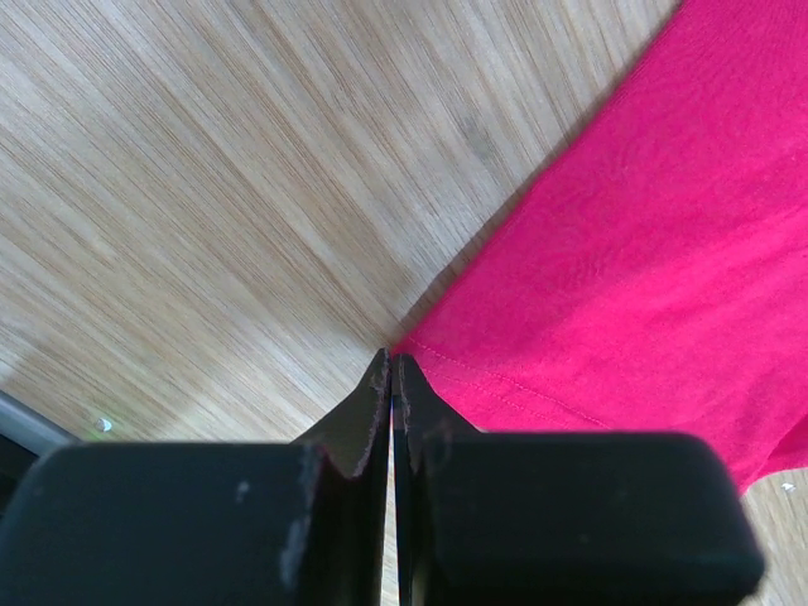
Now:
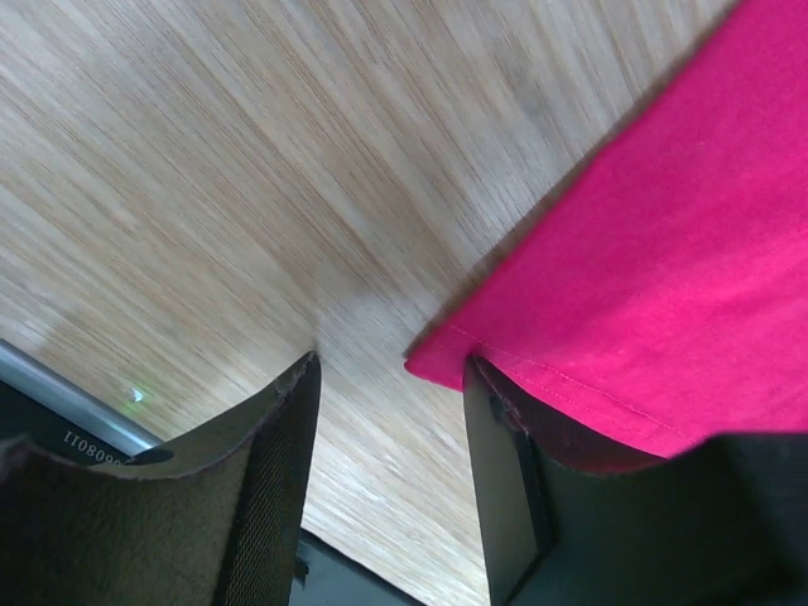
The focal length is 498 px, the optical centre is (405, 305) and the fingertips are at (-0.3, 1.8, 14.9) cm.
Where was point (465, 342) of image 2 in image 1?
[426, 356]
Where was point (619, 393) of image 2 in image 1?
[571, 401]
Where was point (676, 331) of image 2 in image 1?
[618, 339]
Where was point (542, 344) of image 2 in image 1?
[496, 355]
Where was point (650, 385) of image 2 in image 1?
[599, 392]
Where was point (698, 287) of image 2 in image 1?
[634, 297]
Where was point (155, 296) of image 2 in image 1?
[130, 324]
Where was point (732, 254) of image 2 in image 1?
[661, 266]
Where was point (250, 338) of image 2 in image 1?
[222, 365]
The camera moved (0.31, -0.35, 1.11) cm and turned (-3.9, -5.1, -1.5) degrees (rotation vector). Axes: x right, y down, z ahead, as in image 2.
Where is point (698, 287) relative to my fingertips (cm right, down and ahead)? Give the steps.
Same point in image 1: (634, 297)
Lens distortion: too large to triangulate
Estimated depth ≈ 14.3 cm
Right of the camera = (x - centre x) · depth / focal length = (698 - 405) · 14.3 / 498 = 8.4 cm
Down from the camera = (y - centre y) · depth / focal length = (287 - 305) · 14.3 / 498 = -0.5 cm
Offset = (right, down, depth) - fingertips = (8.4, -0.5, 14.3) - (-0.3, 1.8, 14.9) = (8.7, -2.3, -0.6) cm
Between the fingers? no
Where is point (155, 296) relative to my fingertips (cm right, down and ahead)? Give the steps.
Same point in image 1: (130, 324)
Lens distortion: small
Without the rotation = (130, 324) rotated by (3.9, 5.1, 1.5) degrees = (185, 284)
Disparity in x = 185 - 155 = 30 px
Pixels from centre = 185 - 405 = -220 px
Depth = (focal length · move right - pixels from centre · move ahead) / disparity = (498 · 0.31 - (-220) · 1.11) / 30 = (154.38 - (-244.2)) / 30 = 398.58 / 30 = 13.3 cm
Right of the camera = (x - centre x) · depth / focal length = (155 - 405) · 13.3 / 498 = -6.7 cm
Down from the camera = (y - centre y) · depth / focal length = (296 - 305) · 13.3 / 498 = -0.2 cm
Offset = (right, down, depth) - fingertips = (-6.7, -0.2, 13.3) - (-0.3, 1.8, 14.9) = (-6.4, -2.0, -1.6) cm
Between the fingers? no
